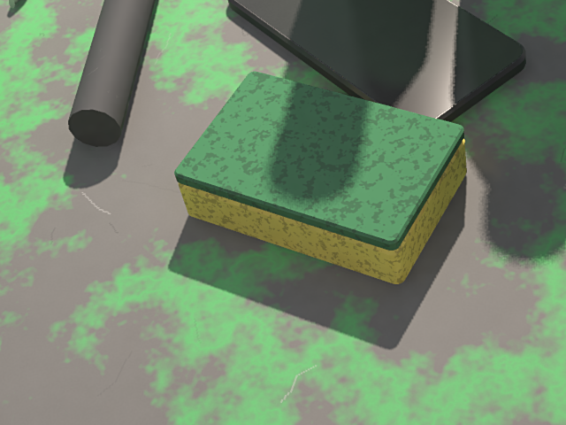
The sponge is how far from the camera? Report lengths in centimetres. about 48.7cm
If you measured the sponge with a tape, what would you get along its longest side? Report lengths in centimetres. about 10.8cm
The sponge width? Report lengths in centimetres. about 7.2cm
